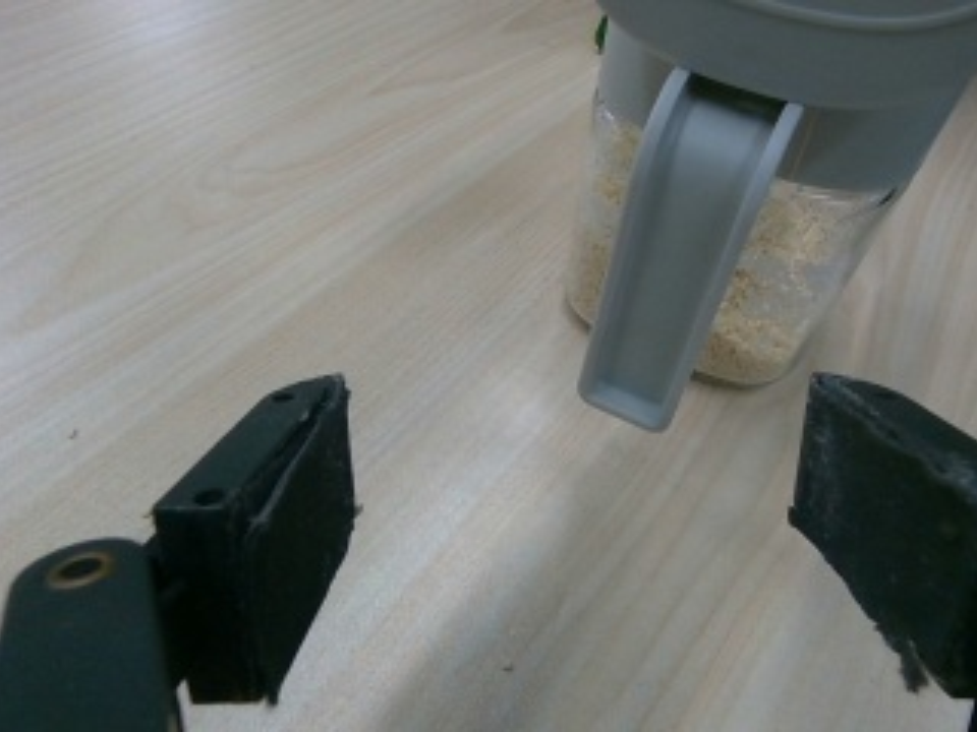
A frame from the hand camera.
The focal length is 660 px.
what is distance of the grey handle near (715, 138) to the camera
Approximately 0.110 m.
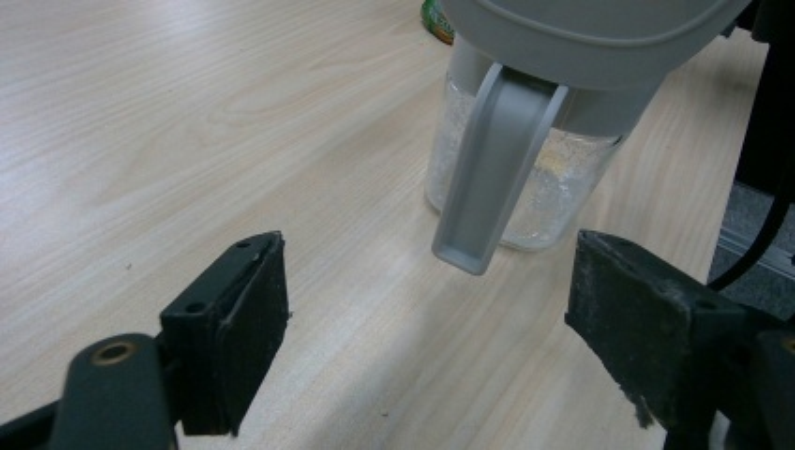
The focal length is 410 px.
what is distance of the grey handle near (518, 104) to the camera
Approximately 0.115 m.
